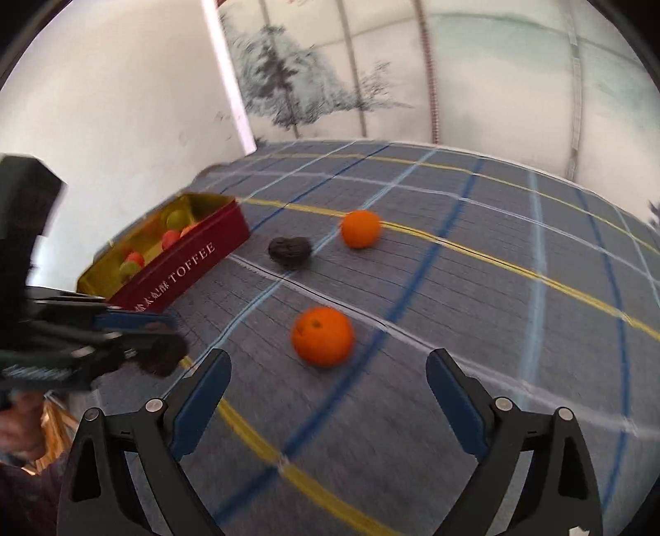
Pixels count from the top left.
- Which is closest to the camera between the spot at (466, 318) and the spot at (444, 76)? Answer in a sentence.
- The spot at (466, 318) is closer to the camera.
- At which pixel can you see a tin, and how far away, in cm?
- (185, 264), 23.3 centimeters
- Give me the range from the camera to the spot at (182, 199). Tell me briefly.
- 35.4 centimeters.
